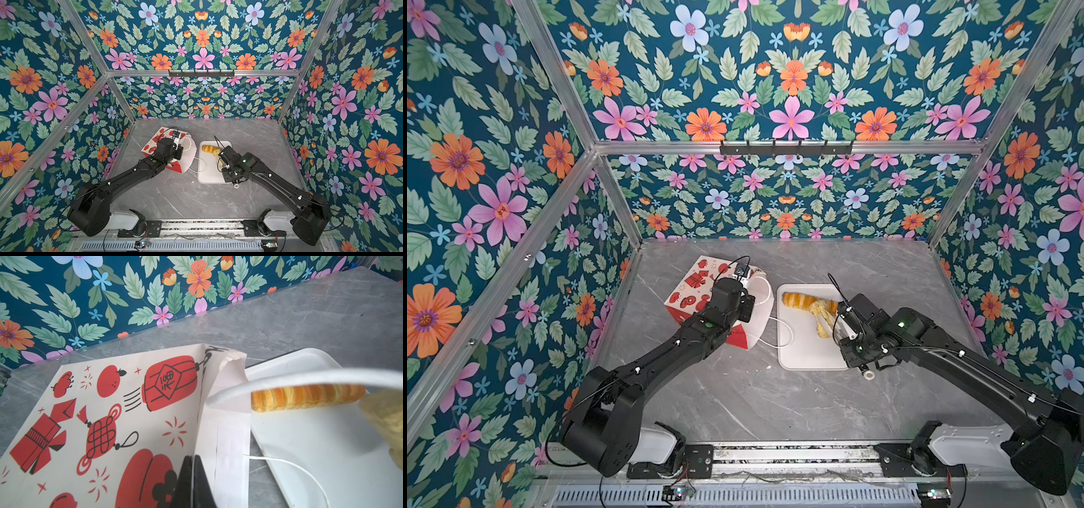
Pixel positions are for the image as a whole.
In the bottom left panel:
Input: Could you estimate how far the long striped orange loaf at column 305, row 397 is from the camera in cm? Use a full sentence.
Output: Seen from the camera, the long striped orange loaf at column 305, row 397 lies at a depth of 23.4 cm.
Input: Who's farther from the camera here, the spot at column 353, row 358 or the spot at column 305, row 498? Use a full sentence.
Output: When the spot at column 353, row 358 and the spot at column 305, row 498 are compared by camera distance, the farther is the spot at column 353, row 358.
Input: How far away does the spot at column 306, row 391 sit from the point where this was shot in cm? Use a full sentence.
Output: The spot at column 306, row 391 sits 23.5 cm from the camera.
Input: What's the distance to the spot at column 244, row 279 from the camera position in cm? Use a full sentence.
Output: In this image, the depth of the spot at column 244, row 279 is roughly 41.9 cm.
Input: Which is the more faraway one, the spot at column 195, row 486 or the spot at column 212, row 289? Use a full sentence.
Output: Between the spot at column 195, row 486 and the spot at column 212, row 289, the object deeper in the scene is the spot at column 212, row 289.
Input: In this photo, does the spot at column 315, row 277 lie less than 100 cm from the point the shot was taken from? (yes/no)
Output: Yes
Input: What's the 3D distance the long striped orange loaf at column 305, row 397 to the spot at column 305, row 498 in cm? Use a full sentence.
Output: A straight line from the long striped orange loaf at column 305, row 397 to the spot at column 305, row 498 would be 13.8 cm long.
